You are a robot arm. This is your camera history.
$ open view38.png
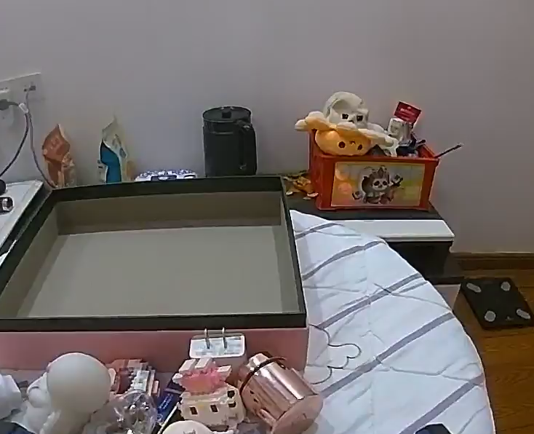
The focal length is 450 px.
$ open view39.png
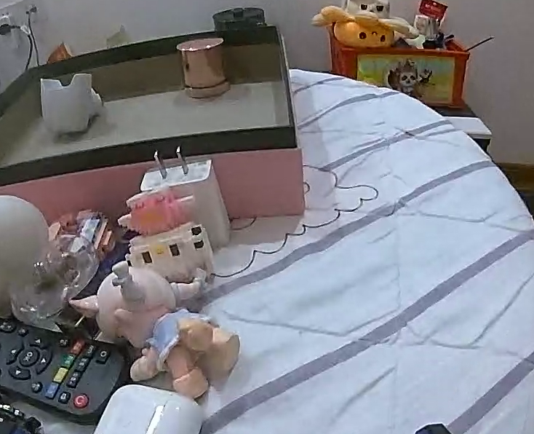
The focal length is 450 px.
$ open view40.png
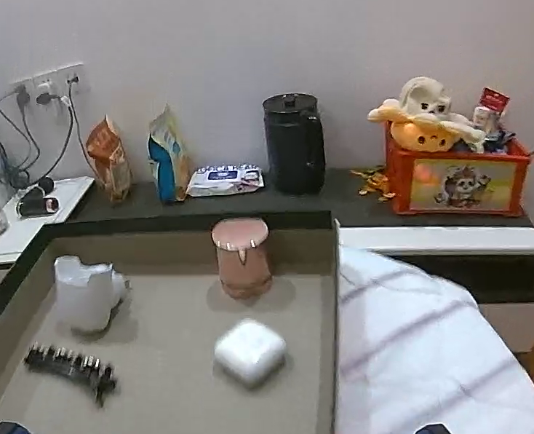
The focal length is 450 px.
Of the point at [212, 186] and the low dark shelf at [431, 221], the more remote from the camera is the point at [212, 186].
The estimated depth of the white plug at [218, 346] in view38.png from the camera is thirty-one centimetres.
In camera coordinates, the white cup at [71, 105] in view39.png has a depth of thirty-seven centimetres.
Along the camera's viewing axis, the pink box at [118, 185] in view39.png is twenty-six centimetres out.
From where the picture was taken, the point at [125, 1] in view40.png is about one hundred one centimetres away.
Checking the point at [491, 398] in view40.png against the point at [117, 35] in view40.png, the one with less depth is the point at [491, 398] in view40.png.
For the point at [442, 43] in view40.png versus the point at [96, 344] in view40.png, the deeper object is the point at [442, 43] in view40.png.
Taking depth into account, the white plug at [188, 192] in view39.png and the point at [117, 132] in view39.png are nineteen centimetres apart.
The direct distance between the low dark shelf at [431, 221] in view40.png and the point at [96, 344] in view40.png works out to eighty-three centimetres.
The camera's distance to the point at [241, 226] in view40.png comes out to thirty-seven centimetres.
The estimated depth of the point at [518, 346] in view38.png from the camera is one hundred twenty-nine centimetres.
